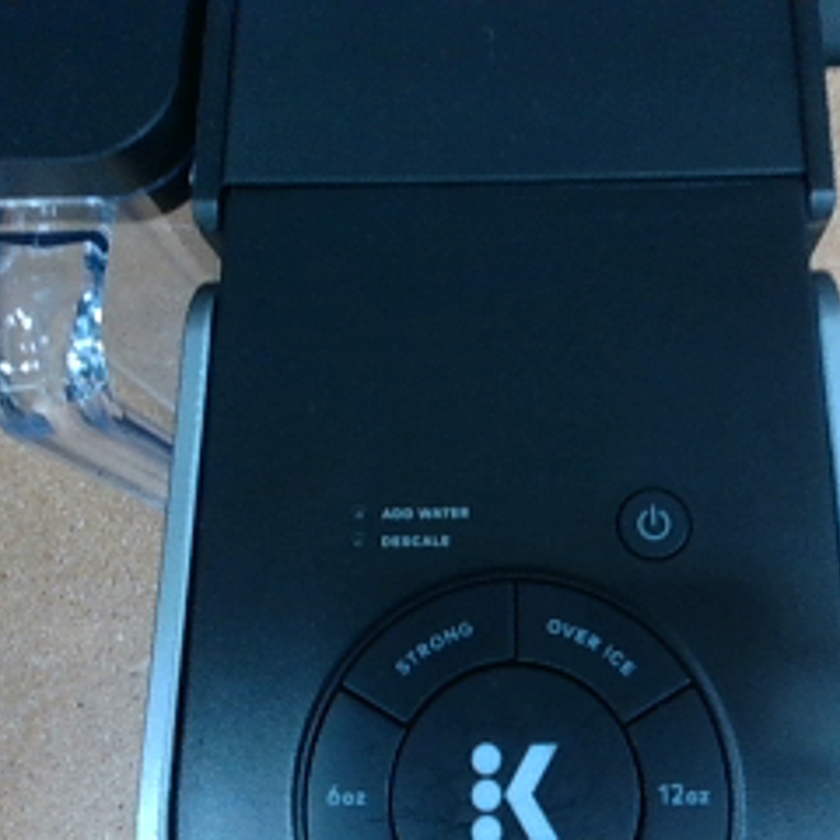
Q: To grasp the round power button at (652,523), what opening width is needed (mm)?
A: Edge to edge, the round power button at (652,523) spans 11 millimetres.
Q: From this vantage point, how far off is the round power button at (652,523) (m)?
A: The round power button at (652,523) sits 0.180 metres from the camera.
